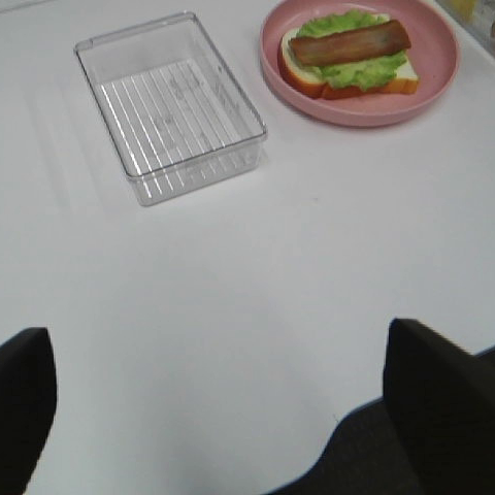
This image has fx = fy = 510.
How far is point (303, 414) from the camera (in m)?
0.36
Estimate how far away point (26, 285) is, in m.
0.42
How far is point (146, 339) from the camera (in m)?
0.40
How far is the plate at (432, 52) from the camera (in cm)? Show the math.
True span ≈ 20.1 cm
Edges: (261, 63), (458, 63)
Span in pixels = 458 − 261 = 197 px
Distance = focal length × true span ÷ span in pixels = 510 × 20.1 ÷ 197 = 52.0 cm
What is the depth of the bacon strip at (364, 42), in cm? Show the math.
True span ≈ 12.0 cm
Edges: (295, 55), (406, 35)
Span in pixels = √((406 − 295)² + (55 − 35)²) = 113 px
Distance = focal length × true span ÷ span in pixels = 510 × 12.0 ÷ 113 = 54.2 cm
